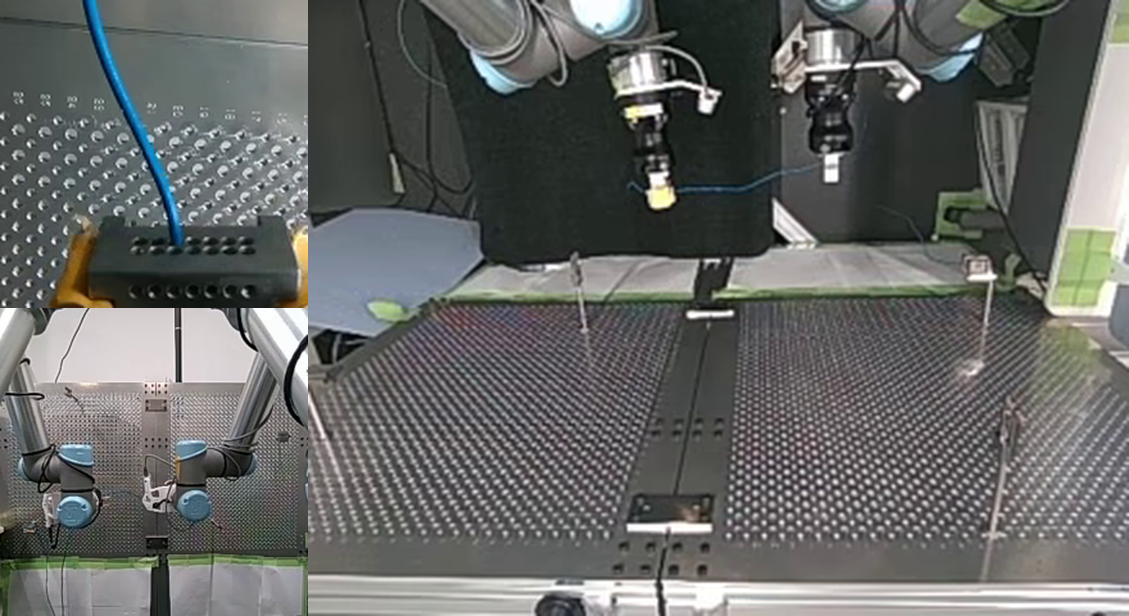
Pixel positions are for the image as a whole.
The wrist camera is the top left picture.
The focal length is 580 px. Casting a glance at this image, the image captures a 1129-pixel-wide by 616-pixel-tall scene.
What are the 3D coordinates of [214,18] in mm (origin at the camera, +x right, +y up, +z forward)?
(44, 98, 420)

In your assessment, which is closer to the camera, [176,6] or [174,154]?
[176,6]

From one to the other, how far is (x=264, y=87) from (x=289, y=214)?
106mm

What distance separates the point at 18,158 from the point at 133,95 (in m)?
0.10

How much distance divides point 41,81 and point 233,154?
0.16 m

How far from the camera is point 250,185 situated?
1.491 feet

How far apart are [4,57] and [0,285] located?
18.9 centimetres

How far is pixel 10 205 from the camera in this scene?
46.7 centimetres

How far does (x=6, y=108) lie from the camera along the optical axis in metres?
0.45

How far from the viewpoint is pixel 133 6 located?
0.42 metres

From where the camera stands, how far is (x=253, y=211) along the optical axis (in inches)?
18.17

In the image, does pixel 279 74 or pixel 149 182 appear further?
pixel 149 182

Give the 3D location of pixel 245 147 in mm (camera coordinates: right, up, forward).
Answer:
(71, 5, 446)

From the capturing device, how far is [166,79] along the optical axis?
1.424 feet

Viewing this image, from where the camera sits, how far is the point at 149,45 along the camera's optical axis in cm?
42.7

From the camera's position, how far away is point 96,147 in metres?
0.45

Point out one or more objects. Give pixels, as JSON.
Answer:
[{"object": "connector", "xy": [193, 264]}, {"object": "blue cable", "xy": [122, 101]}]
